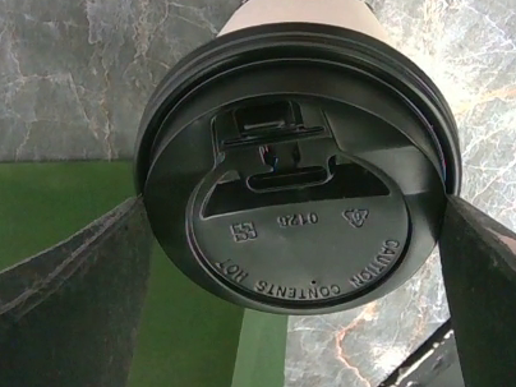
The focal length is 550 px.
1. How far into the scene is the black lid at column 299, row 153, counting from the camera? (Unit: cm) Tell me briefly.
13 cm from the camera.
2. What gripper opening do I need for the black lid at column 299, row 153? (Unit: cm) Tell me briefly.
Around 8 cm, I'd say.
